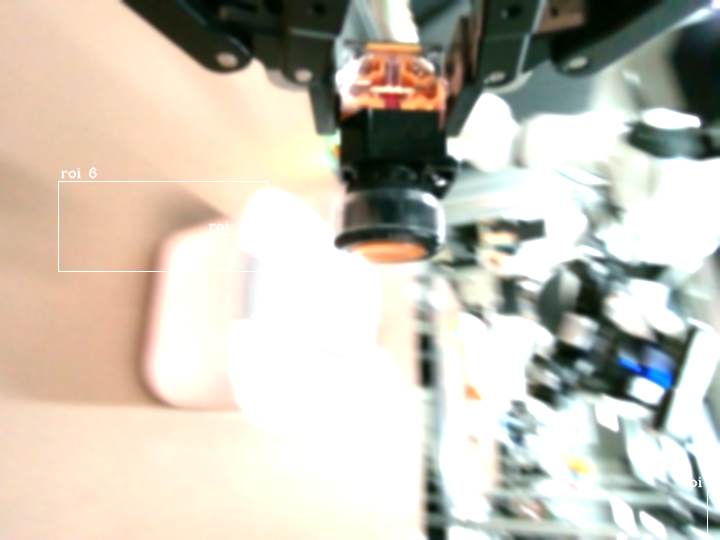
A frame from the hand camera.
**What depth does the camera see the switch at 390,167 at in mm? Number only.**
128

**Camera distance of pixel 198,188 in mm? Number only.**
546

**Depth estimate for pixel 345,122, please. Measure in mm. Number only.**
130

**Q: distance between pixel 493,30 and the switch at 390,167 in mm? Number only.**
45

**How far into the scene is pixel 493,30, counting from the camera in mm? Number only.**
94

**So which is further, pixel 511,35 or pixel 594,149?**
pixel 594,149

